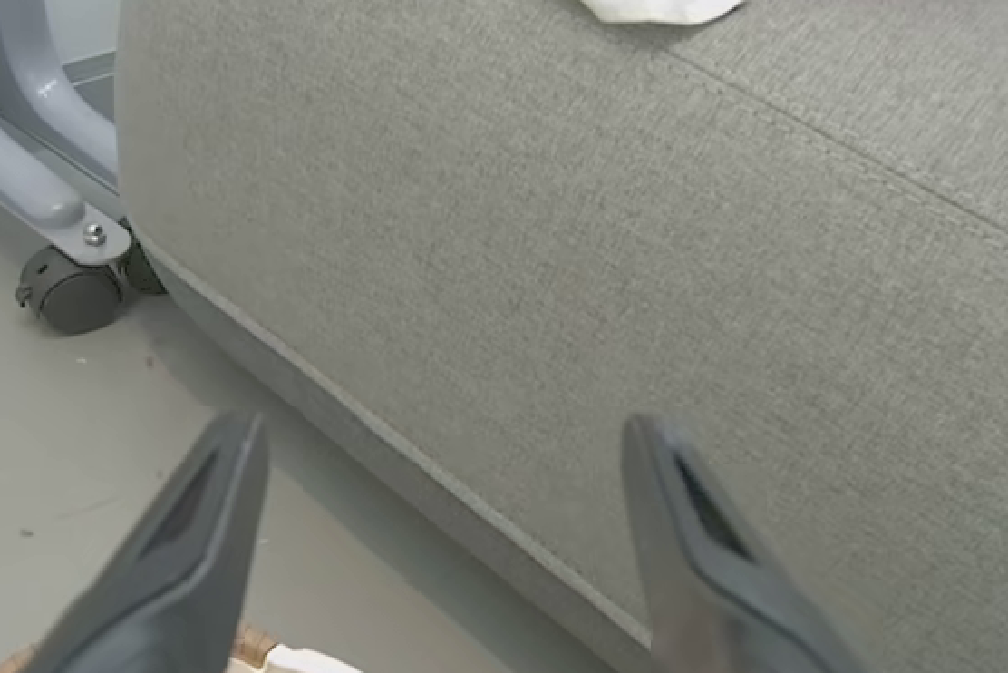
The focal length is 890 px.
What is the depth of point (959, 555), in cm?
27.3
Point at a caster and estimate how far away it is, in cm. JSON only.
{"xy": [67, 291], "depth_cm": 56.7}
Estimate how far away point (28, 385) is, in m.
0.551
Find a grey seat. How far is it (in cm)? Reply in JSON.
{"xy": [921, 227], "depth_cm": 26.3}
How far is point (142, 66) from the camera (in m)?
0.432
